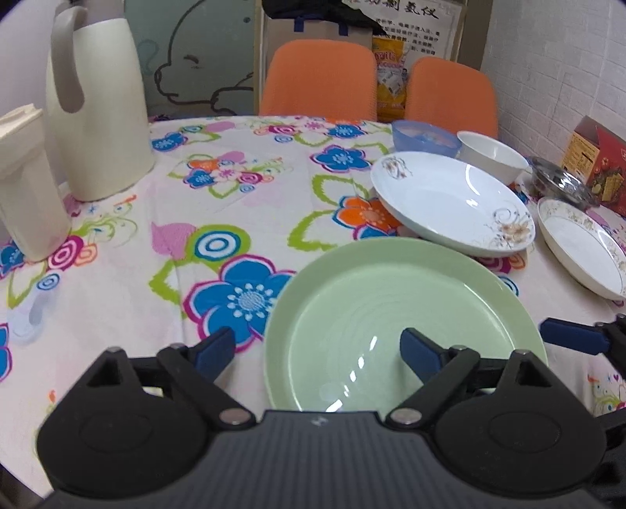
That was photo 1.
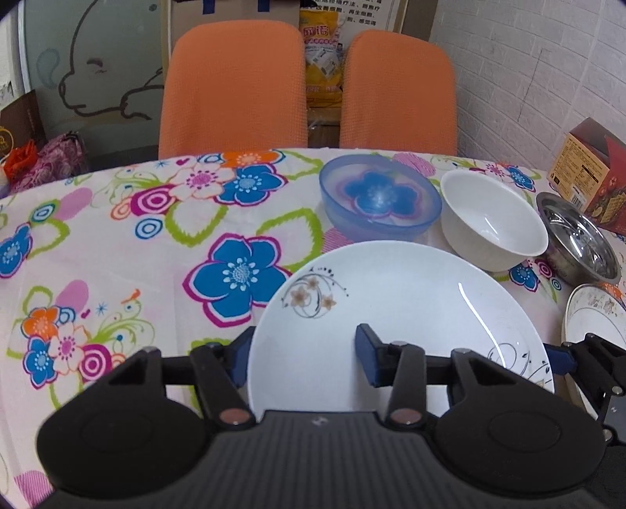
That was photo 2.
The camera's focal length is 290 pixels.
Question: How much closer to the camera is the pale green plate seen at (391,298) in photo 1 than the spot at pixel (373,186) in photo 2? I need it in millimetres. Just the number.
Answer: 88

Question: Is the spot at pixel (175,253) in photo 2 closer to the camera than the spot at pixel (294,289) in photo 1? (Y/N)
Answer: N.

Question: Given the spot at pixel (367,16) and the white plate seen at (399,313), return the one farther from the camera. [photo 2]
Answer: spot at pixel (367,16)

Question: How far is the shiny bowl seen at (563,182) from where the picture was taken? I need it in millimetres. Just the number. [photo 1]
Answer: 359

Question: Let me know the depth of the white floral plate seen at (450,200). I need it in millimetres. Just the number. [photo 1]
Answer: 317

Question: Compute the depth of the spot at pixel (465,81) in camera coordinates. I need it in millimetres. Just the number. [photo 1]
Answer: 802

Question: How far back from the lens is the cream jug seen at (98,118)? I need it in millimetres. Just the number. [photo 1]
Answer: 214

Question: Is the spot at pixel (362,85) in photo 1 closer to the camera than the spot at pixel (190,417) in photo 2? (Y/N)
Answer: N.

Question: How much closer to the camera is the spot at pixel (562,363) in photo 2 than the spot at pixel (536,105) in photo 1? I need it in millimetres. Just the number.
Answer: 624

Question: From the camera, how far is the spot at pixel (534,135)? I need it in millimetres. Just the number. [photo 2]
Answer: 617

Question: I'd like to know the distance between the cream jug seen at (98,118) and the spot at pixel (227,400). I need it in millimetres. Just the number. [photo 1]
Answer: 322

